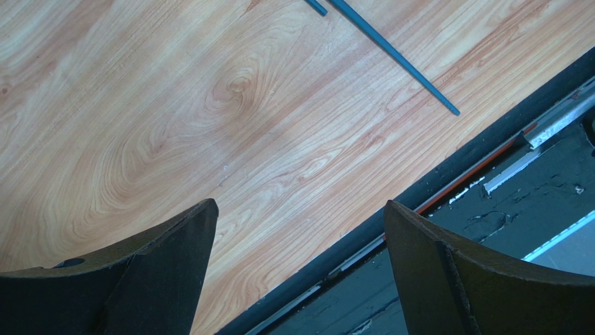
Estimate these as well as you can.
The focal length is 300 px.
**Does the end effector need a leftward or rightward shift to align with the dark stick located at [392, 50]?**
right

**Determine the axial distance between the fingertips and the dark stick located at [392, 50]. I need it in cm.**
~13.7 cm

